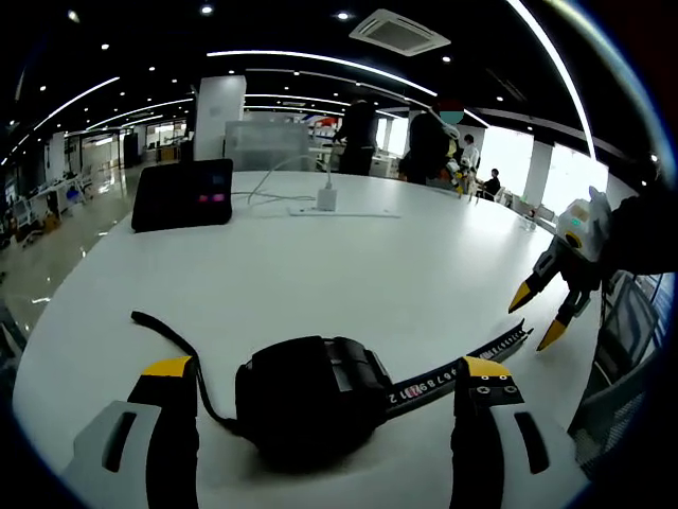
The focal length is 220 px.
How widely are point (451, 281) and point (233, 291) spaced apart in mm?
320

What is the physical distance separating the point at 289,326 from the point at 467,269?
1.109ft

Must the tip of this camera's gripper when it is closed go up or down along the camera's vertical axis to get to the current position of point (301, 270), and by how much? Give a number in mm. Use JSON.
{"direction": "up", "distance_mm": 43}

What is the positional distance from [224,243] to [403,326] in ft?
0.974

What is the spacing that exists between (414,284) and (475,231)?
1.489ft

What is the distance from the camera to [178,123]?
382.8 centimetres

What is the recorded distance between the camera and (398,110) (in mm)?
5297

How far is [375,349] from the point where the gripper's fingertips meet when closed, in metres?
0.100

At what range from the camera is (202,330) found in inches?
7.33

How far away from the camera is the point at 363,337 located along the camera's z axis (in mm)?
215

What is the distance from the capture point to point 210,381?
0.143m

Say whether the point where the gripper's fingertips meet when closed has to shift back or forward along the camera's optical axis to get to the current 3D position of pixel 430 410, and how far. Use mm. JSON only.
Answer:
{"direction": "forward", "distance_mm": 29}

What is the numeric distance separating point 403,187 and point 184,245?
0.997 meters

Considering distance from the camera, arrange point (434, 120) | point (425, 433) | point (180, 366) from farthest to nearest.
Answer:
point (434, 120)
point (425, 433)
point (180, 366)

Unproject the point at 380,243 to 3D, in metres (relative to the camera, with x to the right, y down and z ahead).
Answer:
(0.086, -0.030, 0.414)

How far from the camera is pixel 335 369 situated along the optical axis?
0.288 feet

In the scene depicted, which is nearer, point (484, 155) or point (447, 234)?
point (447, 234)

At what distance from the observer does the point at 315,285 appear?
27.9cm

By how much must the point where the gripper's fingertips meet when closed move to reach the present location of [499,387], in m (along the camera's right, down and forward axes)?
(0.067, -0.003, -0.050)

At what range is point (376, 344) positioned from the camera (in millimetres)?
209

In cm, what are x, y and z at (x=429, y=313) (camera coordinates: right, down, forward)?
(11.8, 6.7, 25.7)

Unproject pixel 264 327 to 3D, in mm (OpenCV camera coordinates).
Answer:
(-70, 67, 208)

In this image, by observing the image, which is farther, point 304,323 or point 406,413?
point 304,323

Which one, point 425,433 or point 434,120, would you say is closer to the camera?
point 425,433

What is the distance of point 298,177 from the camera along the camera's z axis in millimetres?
881

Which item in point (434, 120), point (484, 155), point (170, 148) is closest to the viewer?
point (434, 120)

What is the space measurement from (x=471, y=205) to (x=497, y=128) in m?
5.693
